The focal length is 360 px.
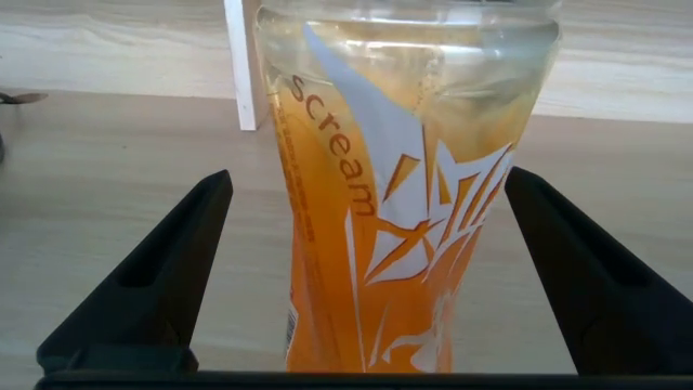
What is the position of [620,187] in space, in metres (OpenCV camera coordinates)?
(0.252, -0.007, 0.319)

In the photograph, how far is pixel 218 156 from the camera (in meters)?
0.358

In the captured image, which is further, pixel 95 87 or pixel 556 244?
pixel 95 87

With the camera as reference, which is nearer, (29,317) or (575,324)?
(575,324)

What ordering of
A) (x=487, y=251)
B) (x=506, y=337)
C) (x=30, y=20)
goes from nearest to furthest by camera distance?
1. (x=506, y=337)
2. (x=487, y=251)
3. (x=30, y=20)

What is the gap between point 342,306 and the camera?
0.315 feet

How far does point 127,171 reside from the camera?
0.333 m

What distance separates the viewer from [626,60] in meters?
0.403

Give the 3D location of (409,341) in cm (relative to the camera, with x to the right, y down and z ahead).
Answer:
(1.9, 4.3, 10.3)

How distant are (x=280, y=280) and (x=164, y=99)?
1.295 ft

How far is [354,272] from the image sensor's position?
0.089 metres

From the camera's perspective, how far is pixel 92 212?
0.917 ft

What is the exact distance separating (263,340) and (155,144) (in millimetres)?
282

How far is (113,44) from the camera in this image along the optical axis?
18.71 inches

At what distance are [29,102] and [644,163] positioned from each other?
2.459 ft

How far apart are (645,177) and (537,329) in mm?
244

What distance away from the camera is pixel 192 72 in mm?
486

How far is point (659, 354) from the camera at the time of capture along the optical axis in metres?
0.063

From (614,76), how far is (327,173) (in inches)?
19.22

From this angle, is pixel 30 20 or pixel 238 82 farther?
pixel 30 20

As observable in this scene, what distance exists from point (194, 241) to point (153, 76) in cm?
49.8

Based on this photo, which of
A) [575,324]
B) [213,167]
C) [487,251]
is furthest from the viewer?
[213,167]

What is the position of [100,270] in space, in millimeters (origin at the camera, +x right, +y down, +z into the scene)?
(-158, 49, 229)
